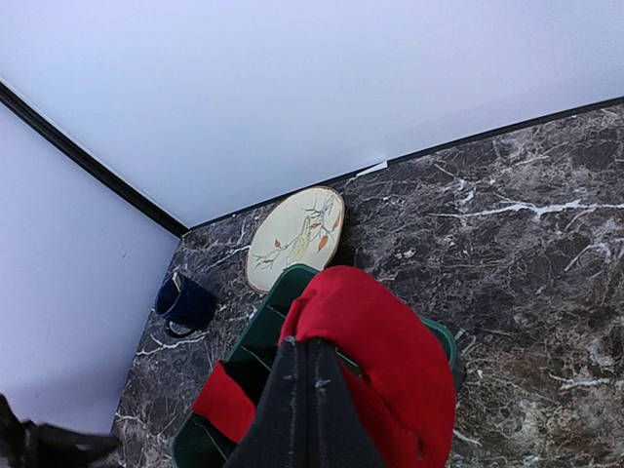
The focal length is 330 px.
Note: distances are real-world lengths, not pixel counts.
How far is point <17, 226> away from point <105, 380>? 16.7 inches
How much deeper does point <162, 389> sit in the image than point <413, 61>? 6.9 inches
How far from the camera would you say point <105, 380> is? 26.3 inches
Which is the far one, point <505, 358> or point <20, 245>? point <20, 245>
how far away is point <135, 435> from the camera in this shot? 21.2 inches
